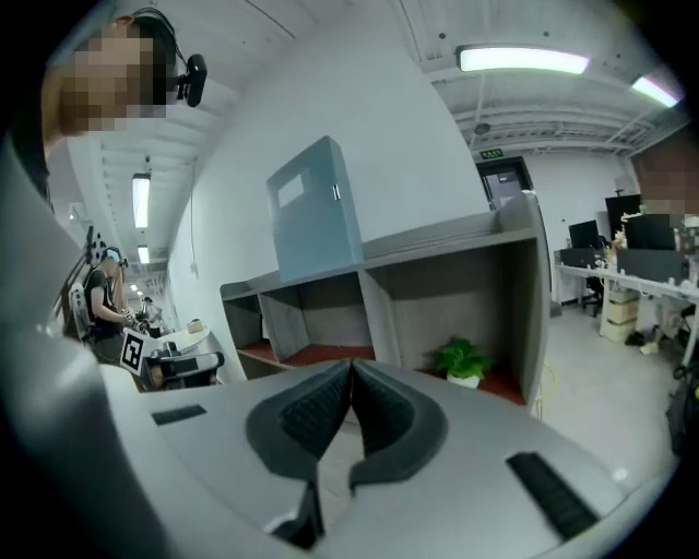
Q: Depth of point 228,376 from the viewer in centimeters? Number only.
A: 120.6
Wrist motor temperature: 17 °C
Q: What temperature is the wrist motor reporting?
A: 17 °C
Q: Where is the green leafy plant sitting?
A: It is inside the right-hand compartment of the grey shelf unit.
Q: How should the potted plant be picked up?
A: Grip it gently by its white pot and keep it upright, so the leaves aren't crushed.
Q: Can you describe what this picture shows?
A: A wide-angle view past a gripper's dark jaws shows a grey shelf unit with compartments against a white wall, with people on the left and desks with monitors on the right.
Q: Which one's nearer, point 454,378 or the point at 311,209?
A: point 454,378
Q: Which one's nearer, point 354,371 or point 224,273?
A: point 354,371
